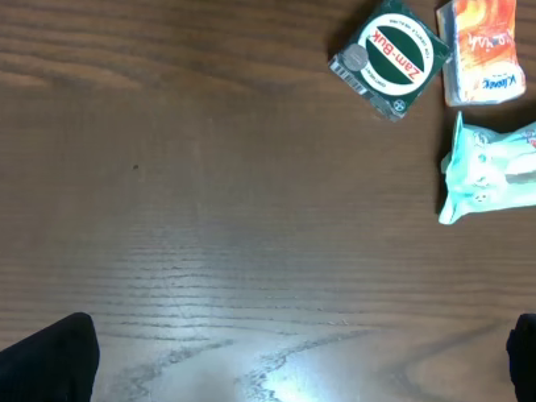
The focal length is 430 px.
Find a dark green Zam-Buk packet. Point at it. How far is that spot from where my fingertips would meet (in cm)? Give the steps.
Where the fingertips would meet: pixel (295, 339), depth ~ 9.5 cm
Dark green Zam-Buk packet: pixel (394, 56), depth ~ 29.7 cm
Forward = object depth - fingertip depth = 29.7 - 9.5 = 20.2 cm
Right of the fingertips ~ 6.7 cm
Down from the fingertips ~ -12.5 cm
Straight-line distance = sqrt(forward**2 + right**2 + down**2) = sqrt(20.2**2 + 6.7**2 + (-12.5)**2) = 24.7 cm
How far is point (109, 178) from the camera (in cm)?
29.6
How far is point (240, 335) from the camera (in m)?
0.317
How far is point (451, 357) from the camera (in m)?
0.344
